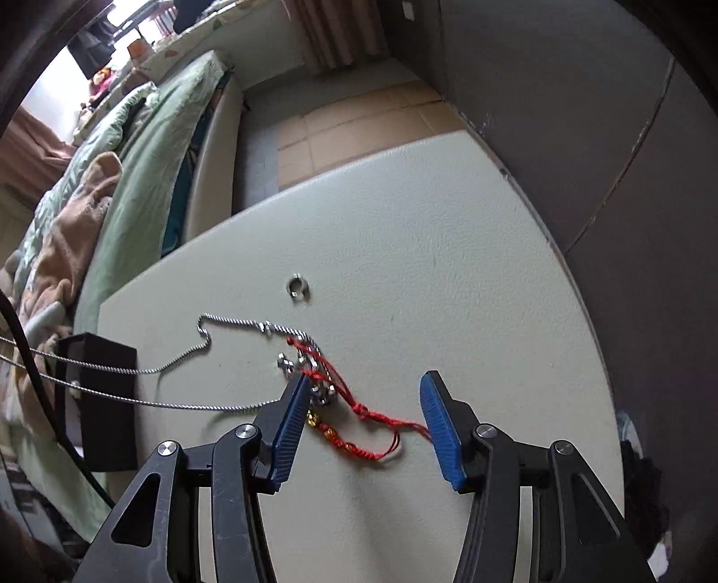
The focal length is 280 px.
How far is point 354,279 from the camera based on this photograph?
15.7 centimetres

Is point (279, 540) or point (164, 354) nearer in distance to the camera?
point (279, 540)

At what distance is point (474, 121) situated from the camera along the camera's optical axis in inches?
27.23

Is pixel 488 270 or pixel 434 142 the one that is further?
pixel 434 142

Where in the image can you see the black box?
[106, 404]

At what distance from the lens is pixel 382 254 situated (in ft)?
0.52

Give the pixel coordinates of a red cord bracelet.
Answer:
(373, 451)

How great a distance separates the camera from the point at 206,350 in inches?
6.64

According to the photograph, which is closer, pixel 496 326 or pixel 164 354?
pixel 496 326

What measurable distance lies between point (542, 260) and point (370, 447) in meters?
0.14

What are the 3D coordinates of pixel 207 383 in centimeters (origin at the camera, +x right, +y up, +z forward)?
(-10.4, -5.0, 16.0)

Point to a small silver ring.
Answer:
[296, 286]

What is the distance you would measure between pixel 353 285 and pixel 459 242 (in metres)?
0.07

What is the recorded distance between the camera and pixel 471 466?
69mm

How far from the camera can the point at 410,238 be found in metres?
0.16

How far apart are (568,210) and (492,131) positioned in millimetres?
356

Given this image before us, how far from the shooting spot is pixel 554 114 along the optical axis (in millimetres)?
349

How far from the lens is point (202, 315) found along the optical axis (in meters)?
0.18

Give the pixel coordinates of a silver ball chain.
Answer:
(226, 321)

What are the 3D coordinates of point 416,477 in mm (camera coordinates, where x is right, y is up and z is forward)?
(27, -83, 117)

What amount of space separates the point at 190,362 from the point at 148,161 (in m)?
0.49
